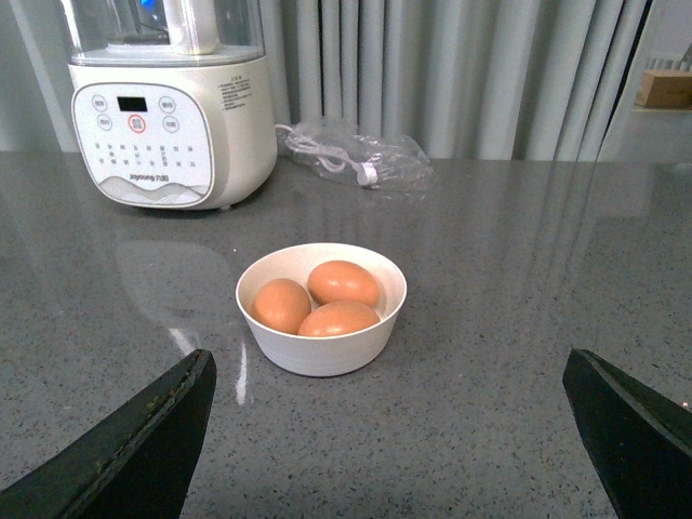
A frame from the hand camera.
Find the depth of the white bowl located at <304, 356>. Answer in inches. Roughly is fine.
~11 in.
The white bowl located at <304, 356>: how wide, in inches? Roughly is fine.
~4 in.
